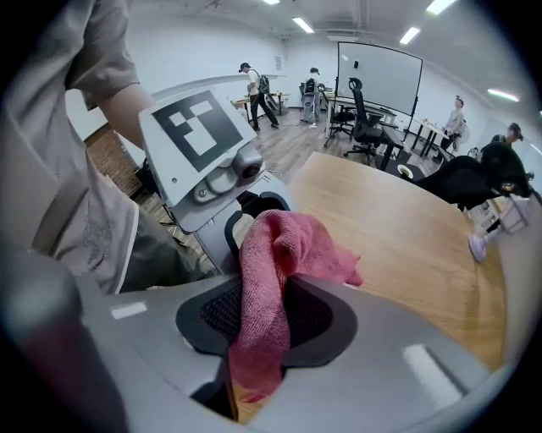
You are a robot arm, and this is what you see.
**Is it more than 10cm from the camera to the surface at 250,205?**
yes

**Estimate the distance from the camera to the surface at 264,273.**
8.9cm

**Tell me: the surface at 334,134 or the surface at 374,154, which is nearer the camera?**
the surface at 374,154

